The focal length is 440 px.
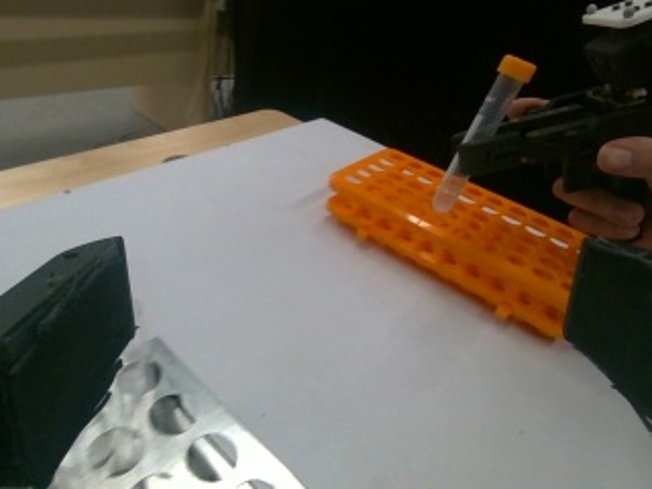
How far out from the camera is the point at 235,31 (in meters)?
1.413

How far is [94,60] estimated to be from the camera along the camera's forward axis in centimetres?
147.9

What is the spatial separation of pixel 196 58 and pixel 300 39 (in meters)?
0.579

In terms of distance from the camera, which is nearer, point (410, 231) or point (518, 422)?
point (518, 422)

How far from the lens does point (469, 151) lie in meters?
0.303

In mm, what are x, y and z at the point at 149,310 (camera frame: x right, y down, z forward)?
(-124, 46, 303)

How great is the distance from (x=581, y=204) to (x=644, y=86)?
80 millimetres

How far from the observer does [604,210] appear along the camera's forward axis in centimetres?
31.1

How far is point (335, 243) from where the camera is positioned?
0.415 meters

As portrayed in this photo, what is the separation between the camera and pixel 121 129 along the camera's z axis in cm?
199.1

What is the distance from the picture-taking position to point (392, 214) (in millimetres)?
392

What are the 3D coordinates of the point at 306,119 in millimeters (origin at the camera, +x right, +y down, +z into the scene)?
(-69, -432, 1526)

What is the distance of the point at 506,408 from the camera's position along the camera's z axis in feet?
0.986

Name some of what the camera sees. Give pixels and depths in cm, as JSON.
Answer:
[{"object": "orange rack", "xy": [481, 239], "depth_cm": 37.7}, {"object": "tube", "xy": [481, 127], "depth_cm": 30.4}]

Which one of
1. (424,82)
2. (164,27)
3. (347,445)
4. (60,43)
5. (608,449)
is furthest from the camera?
(164,27)

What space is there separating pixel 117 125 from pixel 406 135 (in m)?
1.445

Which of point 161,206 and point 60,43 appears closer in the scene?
point 161,206

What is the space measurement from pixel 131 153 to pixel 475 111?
0.871m
